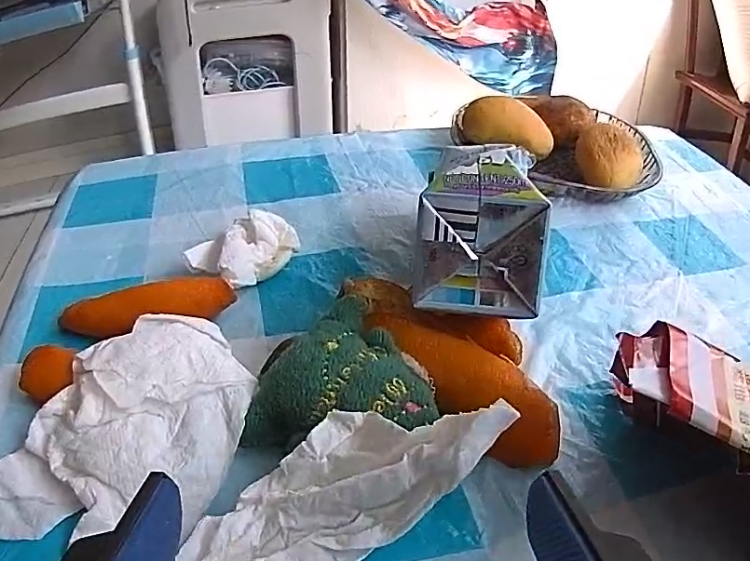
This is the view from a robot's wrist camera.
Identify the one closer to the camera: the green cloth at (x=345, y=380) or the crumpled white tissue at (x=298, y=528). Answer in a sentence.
Checking the green cloth at (x=345, y=380) against the crumpled white tissue at (x=298, y=528), the one with less depth is the crumpled white tissue.

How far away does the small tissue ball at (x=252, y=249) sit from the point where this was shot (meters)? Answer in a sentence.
The estimated depth of the small tissue ball at (x=252, y=249) from the camera is 0.262 m.

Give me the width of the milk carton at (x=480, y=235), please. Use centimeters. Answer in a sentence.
A gripper closing on the milk carton at (x=480, y=235) needs an opening of about 4.6 cm.

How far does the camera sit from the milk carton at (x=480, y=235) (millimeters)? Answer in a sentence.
The camera is separated from the milk carton at (x=480, y=235) by 186 mm.

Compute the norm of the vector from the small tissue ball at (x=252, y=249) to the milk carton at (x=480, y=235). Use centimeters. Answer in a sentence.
The vector from the small tissue ball at (x=252, y=249) to the milk carton at (x=480, y=235) has a length of 11.7 cm.

